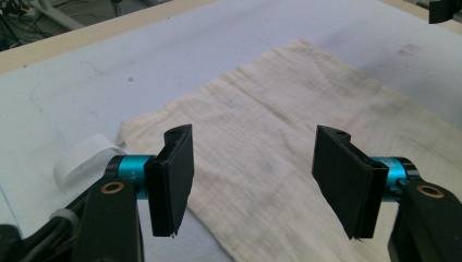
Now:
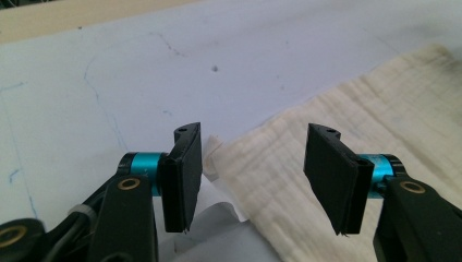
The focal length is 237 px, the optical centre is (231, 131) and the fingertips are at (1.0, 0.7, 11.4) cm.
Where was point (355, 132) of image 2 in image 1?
[230, 104]
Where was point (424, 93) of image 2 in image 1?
[286, 72]
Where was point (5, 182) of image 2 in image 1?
out of view
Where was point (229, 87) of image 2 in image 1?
[139, 90]
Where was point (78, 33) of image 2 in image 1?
[24, 70]
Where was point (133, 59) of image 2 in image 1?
[67, 82]
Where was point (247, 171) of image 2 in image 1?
[144, 136]
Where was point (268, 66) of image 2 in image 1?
[170, 71]
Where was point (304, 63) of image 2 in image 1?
[197, 65]
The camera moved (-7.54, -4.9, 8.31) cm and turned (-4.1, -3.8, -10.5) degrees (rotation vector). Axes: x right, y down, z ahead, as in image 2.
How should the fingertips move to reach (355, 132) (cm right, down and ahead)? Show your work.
Match in image 1: (230, 104)
Lens distortion: small
Corrected for the turn = (230, 104) rotated by (4.1, 3.8, 10.5) degrees = (252, 88)
Parallax in x = 252 - 355 = -103 px
Pixels from centre = 252 - 231 = 21 px
Depth = (focal length * move right - pixels from centre * move ahead) / parallax = (237 * (-7.54) - 21 * 8.31) / (-103) = (-1786.98 - 174.51) / (-103) = -1961.49 / (-103) = 19.0 cm
Right of the camera = (x - centre x) * depth / focal length = (355 - 231) * 19.0 / 237 = 9.9 cm
Down from the camera = (y - centre y) * depth / focal length = (132 - 131) * 19.0 / 237 = 0.1 cm
From the fingertips = (right, down, depth) - fingertips = (9.9, 0.1, 19.0) - (1.0, 0.7, 11.4) = (8.9, -0.6, 7.6) cm
Would the fingertips close on that exact spot? no
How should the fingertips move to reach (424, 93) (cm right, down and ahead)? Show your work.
Match in image 1: (286, 72)
Lens distortion: small
Corrected for the turn = (286, 72) rotated by (4.1, 3.8, 10.5) degrees = (316, 65)
Parallax in x = 316 - 424 = -108 px
Pixels from centre = 316 - 231 = 85 px
Depth = (focal length * move right - pixels from centre * move ahead) / parallax = (237 * (-7.54) - 85 * 8.31) / (-108) = (-1786.98 - 706.35) / (-108) = -2493.33 / (-108) = 23.1 cm
Right of the camera ~ 19.0 cm
Down from the camera ~ -3.7 cm
From the fingertips = (right, down, depth) - fingertips = (19.0, -3.7, 23.1) - (1.0, 0.7, 11.4) = (18.0, -4.4, 11.7) cm
Would the fingertips close on that exact spot? no
